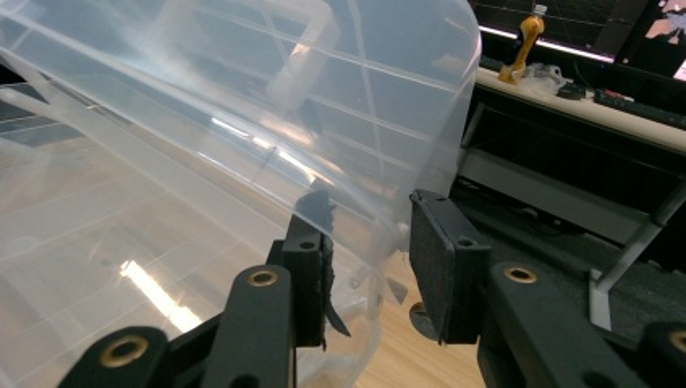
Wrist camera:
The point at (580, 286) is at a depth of 147 cm.
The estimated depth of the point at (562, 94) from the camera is 105 cm.
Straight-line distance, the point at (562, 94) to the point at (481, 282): 120 cm.
